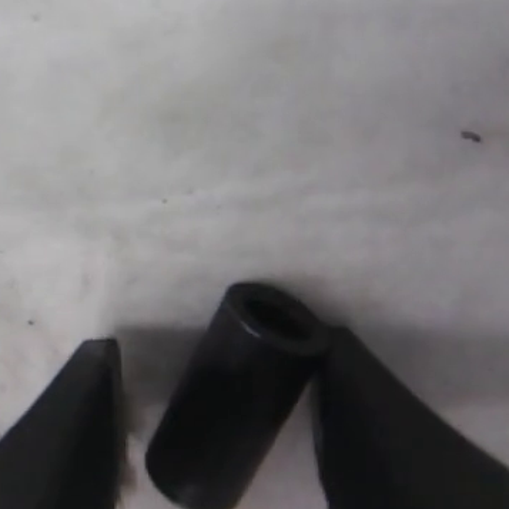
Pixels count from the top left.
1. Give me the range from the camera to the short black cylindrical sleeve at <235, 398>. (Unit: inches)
4in
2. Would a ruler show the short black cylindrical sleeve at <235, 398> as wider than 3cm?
no
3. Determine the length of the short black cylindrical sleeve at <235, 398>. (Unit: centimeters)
4cm
